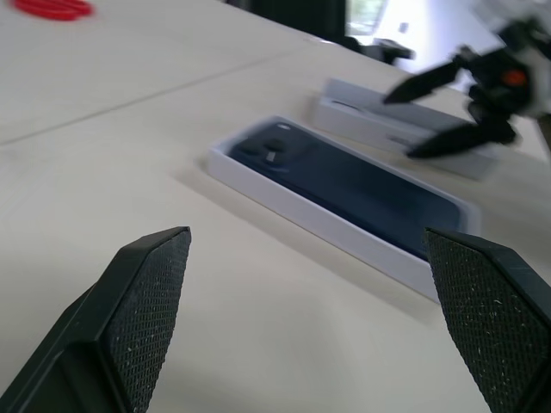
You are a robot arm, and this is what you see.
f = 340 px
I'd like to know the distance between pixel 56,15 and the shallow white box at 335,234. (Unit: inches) Around 16.8 in
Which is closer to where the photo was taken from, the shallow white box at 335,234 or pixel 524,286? Pixel 524,286
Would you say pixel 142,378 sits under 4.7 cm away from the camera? No
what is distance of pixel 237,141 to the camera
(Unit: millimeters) Around 233 mm
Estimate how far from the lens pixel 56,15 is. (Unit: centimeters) Around 39.3 cm
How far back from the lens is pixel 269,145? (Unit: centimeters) Around 23.8 cm
